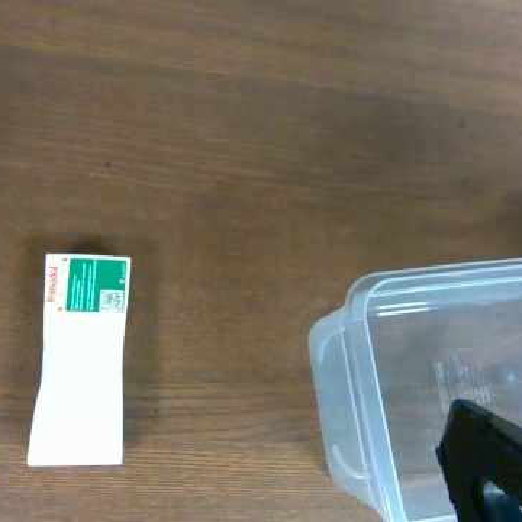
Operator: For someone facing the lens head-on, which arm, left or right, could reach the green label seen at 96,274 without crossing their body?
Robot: right
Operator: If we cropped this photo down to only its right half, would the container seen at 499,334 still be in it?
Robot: yes
